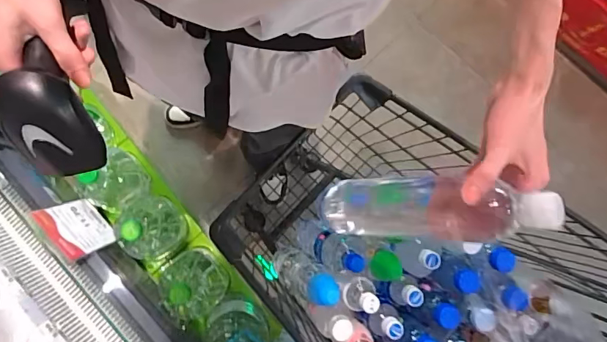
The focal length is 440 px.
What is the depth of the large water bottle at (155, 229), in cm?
118.0
